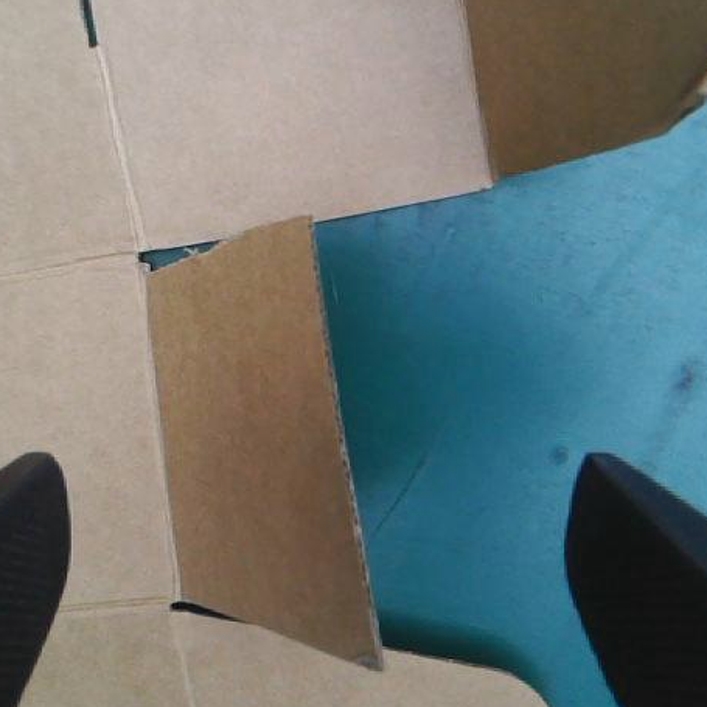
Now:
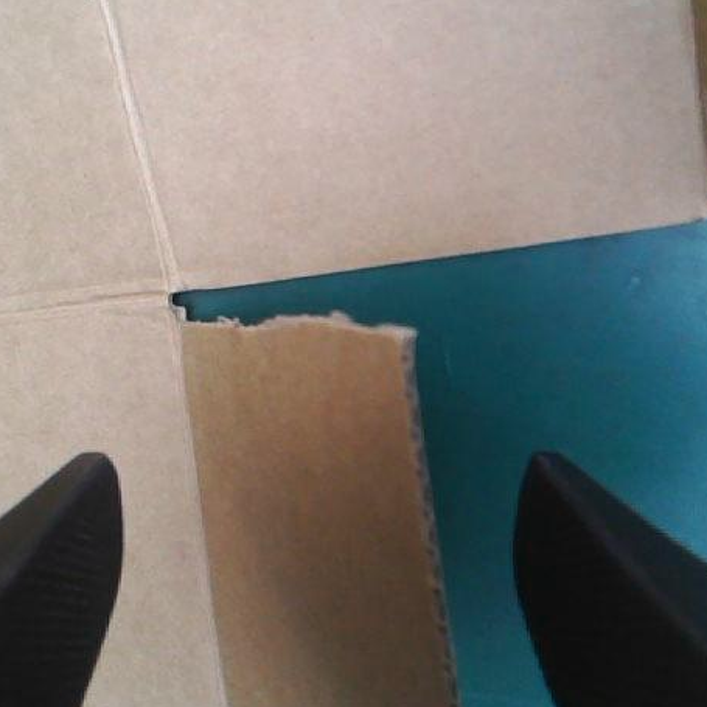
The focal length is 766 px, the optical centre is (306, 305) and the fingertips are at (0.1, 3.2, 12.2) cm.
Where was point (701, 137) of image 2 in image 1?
[482, 138]
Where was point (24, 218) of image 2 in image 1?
[26, 202]
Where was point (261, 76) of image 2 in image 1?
[209, 102]
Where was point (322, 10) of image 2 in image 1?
[250, 59]
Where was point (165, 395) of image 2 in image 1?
[132, 327]
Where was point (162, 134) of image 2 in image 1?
[137, 140]
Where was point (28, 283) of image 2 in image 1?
[26, 252]
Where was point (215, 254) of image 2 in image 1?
[173, 223]
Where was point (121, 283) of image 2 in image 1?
[101, 247]
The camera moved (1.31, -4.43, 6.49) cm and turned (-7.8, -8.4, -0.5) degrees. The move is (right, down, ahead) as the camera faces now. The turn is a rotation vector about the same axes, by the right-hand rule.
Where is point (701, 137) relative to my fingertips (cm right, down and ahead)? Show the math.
Same point in image 1: (482, 138)
Lens distortion: small
With the camera's turn undone = (482, 138) rotated by (7.8, 8.4, 0.5) degrees = (618, 16)
Shift in y = 16 - 137 = -121 px
Pixels from centre = 16 - 305 = -289 px
Depth = (focal length * move down - pixels from centre * move ahead) / shift = (766 * (-4.43) - (-289) * 6.49) / (-121) = (-3393.38 - (-1875.61)) / (-121) = -1517.77 / (-121) = 12.5 cm
Right of the camera = (x - centre x) * depth / focal length = (701 - 306) * 12.5 / 766 = 6.4 cm
Down from the camera = (y - centre y) * depth / focal length = (137 - 305) * 12.5 / 766 = -2.7 cm
Offset = (right, down, depth) - fingertips = (6.4, -2.7, 12.5) - (0.1, 3.2, 12.2) = (6.3, -5.9, 0.3) cm
Between the fingers? no
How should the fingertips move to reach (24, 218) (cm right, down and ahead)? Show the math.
Same point in image 1: (26, 202)
Lens distortion: small
With the camera's turn undone = (26, 202) rotated by (7.8, 8.4, 0.5) degrees = (143, 98)
Shift in y = 98 - 218 = -120 px
Pixels from centre = 98 - 305 = -207 px
Depth = (focal length * move down - pixels from centre * move ahead) / shift = (766 * (-4.43) - (-207) * 6.49) / (-120) = (-3393.38 - (-1343.43)) / (-120) = -2049.95 / (-120) = 17.1 cm
Right of the camera = (x - centre x) * depth / focal length = (24 - 306) * 17.1 / 766 = -6.3 cm
Down from the camera = (y - centre y) * depth / focal length = (218 - 305) * 17.1 / 766 = -1.9 cm
Offset = (right, down, depth) - fingertips = (-6.3, -1.9, 17.1) - (0.1, 3.2, 12.2) = (-6.4, -5.1, 4.9) cm
Between the fingers? no
